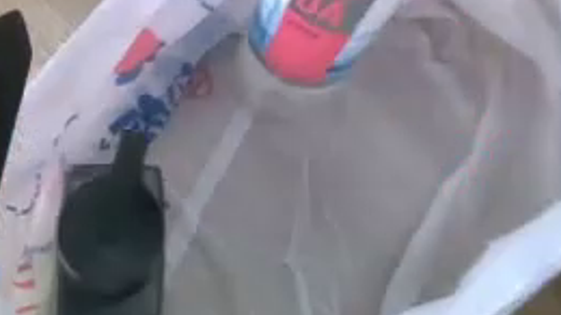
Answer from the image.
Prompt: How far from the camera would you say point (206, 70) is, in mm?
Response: About 381 mm.

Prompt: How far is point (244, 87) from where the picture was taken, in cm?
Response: About 37.5 cm.

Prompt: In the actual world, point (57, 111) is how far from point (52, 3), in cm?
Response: About 9.9 cm.

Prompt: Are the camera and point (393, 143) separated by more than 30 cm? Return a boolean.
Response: True

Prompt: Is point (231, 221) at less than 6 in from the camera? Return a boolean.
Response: False

